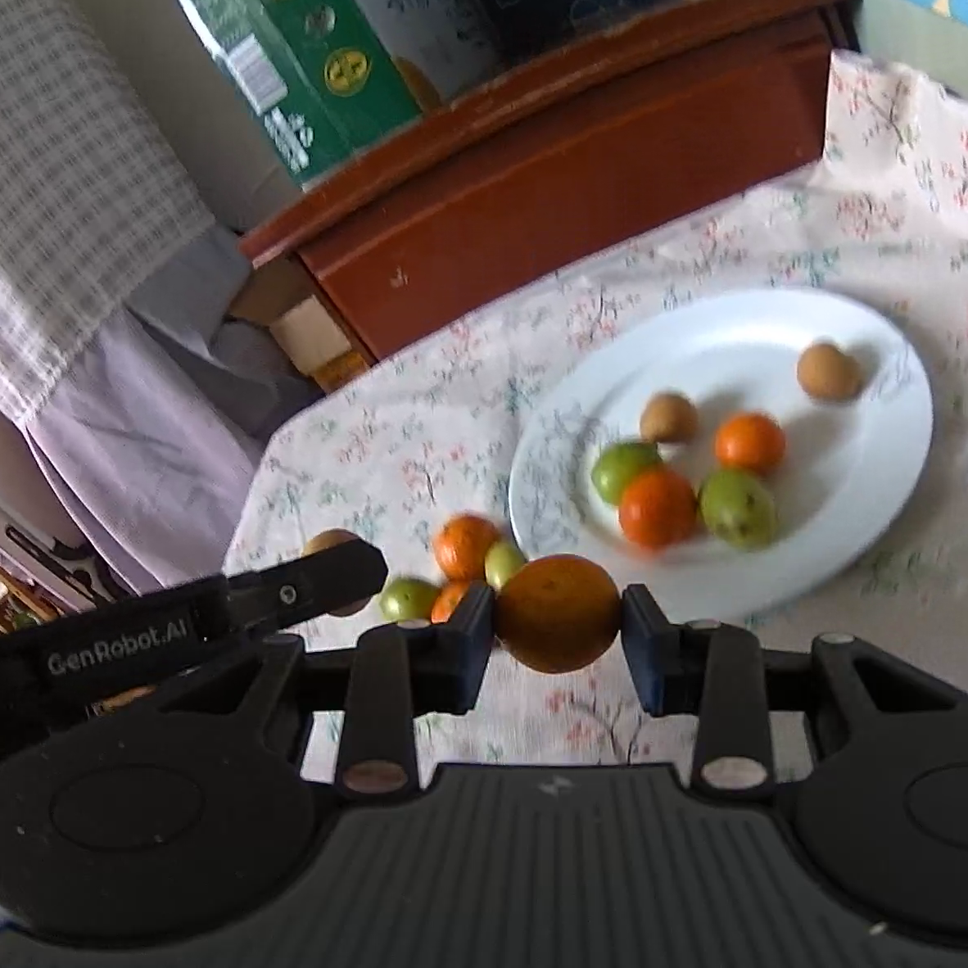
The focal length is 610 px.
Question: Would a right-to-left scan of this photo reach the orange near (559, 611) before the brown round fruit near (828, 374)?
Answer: no

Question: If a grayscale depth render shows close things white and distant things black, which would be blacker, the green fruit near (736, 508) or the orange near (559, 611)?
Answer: the green fruit

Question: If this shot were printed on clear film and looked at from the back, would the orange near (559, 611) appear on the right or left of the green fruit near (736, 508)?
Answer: right

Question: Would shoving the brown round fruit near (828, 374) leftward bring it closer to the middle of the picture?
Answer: yes

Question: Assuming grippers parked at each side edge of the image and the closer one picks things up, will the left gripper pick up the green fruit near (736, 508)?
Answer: no

